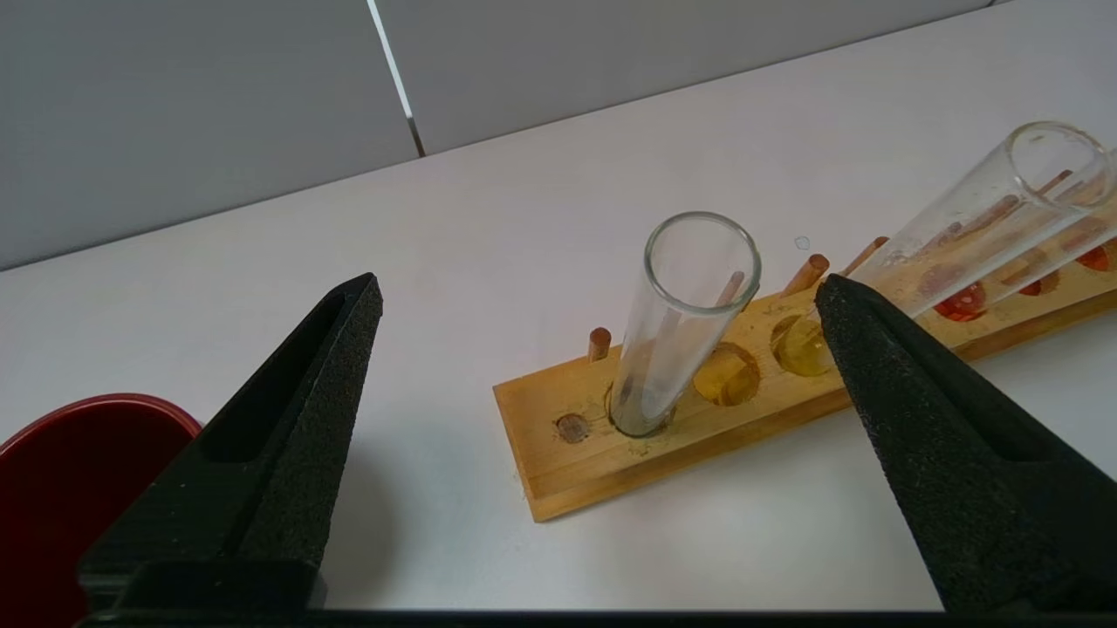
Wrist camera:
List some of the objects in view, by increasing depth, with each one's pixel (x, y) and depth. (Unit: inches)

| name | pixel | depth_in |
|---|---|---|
| clear glass test tube | [1045, 177] | 4.1 |
| wooden test tube rack | [569, 456] | 7.0 |
| red cup | [66, 476] | 7.6 |

